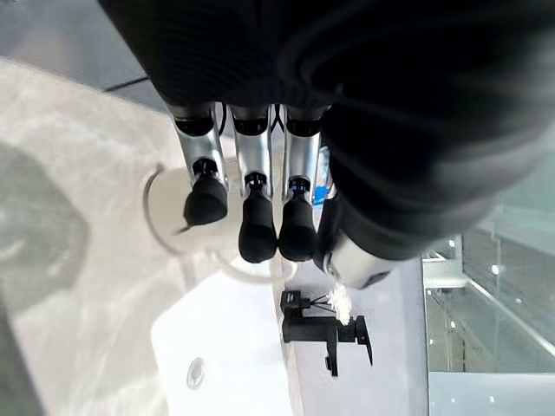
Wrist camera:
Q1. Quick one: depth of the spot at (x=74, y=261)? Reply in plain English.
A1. About 0.183 metres from the camera.

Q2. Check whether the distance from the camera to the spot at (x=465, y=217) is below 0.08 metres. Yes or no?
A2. yes

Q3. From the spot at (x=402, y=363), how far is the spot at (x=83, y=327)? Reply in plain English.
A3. I'd say 0.652 metres.

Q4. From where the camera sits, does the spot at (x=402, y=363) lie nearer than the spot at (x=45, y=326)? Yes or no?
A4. no

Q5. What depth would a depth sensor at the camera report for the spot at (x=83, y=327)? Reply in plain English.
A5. Roughly 0.190 metres.

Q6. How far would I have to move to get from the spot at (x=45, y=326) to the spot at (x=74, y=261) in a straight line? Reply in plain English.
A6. Roughly 0.055 metres.

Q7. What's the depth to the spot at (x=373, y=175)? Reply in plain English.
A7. It's about 0.062 metres away.

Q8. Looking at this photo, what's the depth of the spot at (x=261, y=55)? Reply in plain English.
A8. Estimated at 0.063 metres.

